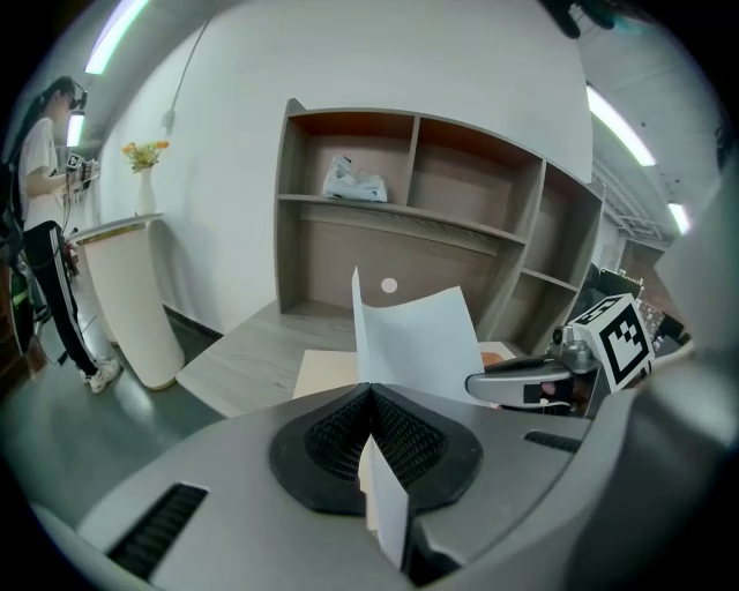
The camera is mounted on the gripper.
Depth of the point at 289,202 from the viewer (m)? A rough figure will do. approximately 0.42m
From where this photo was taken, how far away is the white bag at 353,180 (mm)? approximately 330mm
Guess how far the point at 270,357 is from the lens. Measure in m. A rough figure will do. approximately 0.35m
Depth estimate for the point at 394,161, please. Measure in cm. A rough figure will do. approximately 40cm
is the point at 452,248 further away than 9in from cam yes
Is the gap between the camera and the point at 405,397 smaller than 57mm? no
